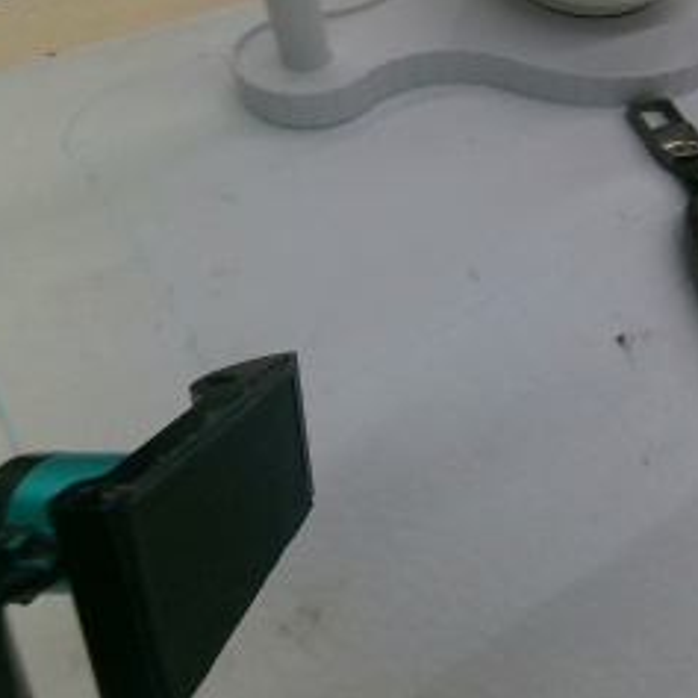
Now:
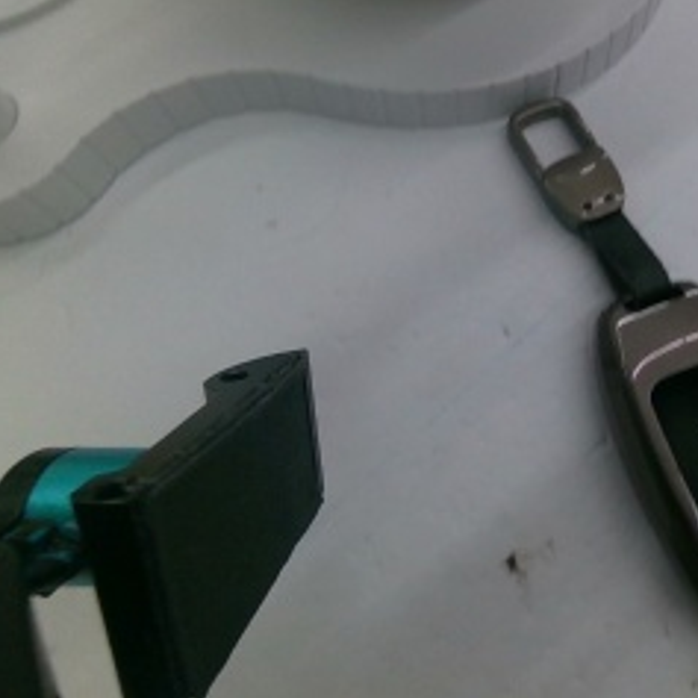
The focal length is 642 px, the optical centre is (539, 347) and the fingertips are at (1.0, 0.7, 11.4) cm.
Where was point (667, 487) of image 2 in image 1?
out of view
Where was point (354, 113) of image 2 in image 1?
[530, 89]
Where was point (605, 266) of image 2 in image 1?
[689, 185]
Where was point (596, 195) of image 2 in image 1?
[686, 143]
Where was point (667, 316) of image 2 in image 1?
out of view
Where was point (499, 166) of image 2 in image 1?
[619, 132]
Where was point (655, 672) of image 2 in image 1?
out of view
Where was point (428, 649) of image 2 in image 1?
[562, 379]
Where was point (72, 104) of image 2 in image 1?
[364, 55]
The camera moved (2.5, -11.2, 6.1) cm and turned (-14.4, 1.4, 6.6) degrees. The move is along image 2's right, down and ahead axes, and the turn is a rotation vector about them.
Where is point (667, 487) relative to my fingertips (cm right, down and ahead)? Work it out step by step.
In image 1: out of view, so can't triangulate
Depth by eye ≈ 14.6 cm
Right of the camera = (x − centre x) × depth / focal length = (667 − 539) × 14.6 / 642 = 2.9 cm
Down from the camera = (y − centre y) × depth / focal length = (487 − 347) × 14.6 / 642 = 3.2 cm
From the fingertips = (right, down, depth) − fingertips = (2.9, 3.2, 14.6) − (1.0, 0.7, 11.4) = (1.9, 2.5, 3.2) cm
Between the fingers? no
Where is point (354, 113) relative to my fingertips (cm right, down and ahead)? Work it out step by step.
In image 1: (530, 89)
Lens distortion: small
Corrected for the turn = (530, 89) rotated by (14.4, -1.4, -6.6) degrees = (467, -120)
Parallax in y = -120 − 113 = -233 px
Pixels from centre = -120 − 347 = -467 px
Depth = (focal length × move down − pixels from centre × move ahead) / parallax = (642 × (-11.2) − (-467) × 6.1) / (-233) = (-7190.4 − (-2848.7)) / (-233) = -4341.7 / (-233) = 18.6 cm
Right of the camera = (x − centre x) × depth / focal length = (354 − 539) × 18.6 / 642 = -5.4 cm
Down from the camera = (y − centre y) × depth / focal length = (113 − 347) × 18.6 / 642 = -6.8 cm
From the fingertips = (right, down, depth) − fingertips = (-5.4, -6.8, 18.6) − (1.0, 0.7, 11.4) = (-6.4, -7.5, 7.2) cm
Between the fingers? no
